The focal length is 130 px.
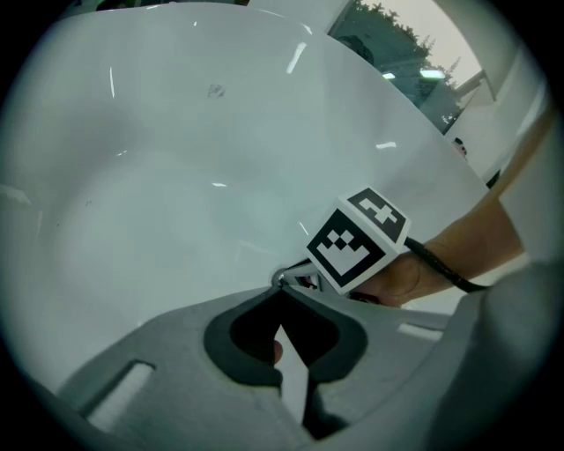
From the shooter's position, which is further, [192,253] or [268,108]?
[192,253]

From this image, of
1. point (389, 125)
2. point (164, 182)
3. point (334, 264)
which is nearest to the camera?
point (334, 264)

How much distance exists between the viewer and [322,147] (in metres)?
0.27

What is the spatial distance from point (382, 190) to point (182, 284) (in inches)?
24.15

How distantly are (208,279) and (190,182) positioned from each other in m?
0.27

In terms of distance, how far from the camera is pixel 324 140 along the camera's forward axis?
10.18 inches

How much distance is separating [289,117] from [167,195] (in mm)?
356

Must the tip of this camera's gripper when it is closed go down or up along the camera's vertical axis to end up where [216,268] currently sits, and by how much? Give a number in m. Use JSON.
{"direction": "down", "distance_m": 0.073}

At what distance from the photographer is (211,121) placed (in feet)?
0.81

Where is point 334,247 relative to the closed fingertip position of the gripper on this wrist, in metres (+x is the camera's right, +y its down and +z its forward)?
(0.038, -0.033, 0.002)

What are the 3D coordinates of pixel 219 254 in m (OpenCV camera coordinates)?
(-0.168, 0.083, 0.335)

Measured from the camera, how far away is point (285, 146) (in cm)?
27.9

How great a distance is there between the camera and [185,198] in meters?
0.30

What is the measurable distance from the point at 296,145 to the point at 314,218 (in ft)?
0.59

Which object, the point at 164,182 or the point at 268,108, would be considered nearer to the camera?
the point at 268,108

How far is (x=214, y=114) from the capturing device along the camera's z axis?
23.8 centimetres

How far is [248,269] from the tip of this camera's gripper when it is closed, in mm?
264

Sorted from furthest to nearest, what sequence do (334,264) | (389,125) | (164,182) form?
(164,182), (389,125), (334,264)

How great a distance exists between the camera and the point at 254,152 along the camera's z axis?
292mm

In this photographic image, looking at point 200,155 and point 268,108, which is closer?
point 268,108

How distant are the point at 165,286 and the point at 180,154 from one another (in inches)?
15.45

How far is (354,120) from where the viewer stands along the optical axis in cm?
22.0

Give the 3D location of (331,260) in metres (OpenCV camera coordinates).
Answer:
(0.045, 0.034, 0.115)

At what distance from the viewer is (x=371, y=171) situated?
0.890 ft

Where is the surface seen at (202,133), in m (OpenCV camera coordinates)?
(-0.198, -0.223, 0.262)

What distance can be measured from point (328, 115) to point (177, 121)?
1.205ft

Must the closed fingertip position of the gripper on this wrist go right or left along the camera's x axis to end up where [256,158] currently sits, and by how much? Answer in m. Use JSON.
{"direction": "left", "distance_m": 0.069}
